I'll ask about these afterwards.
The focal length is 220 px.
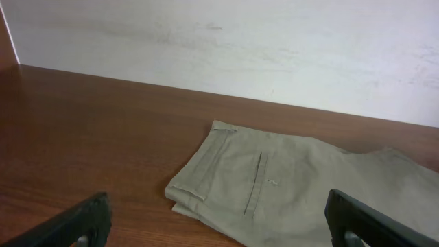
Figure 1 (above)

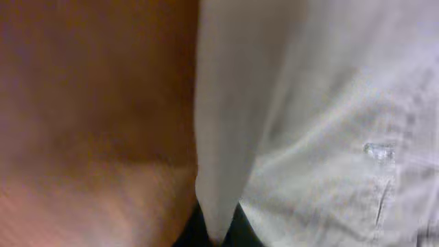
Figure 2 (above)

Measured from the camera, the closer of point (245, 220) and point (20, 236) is point (245, 220).
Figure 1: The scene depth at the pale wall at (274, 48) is 21.9 in.
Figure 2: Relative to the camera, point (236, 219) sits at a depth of 2.7 in.
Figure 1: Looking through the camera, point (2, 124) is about 15.0 in away.
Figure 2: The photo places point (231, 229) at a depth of 2.5 in.
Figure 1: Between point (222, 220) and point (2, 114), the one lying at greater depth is point (2, 114).
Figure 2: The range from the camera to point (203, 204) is 3.1 in.
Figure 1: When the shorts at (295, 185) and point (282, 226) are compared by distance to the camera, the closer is point (282, 226).
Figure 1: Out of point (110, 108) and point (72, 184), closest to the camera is point (72, 184).
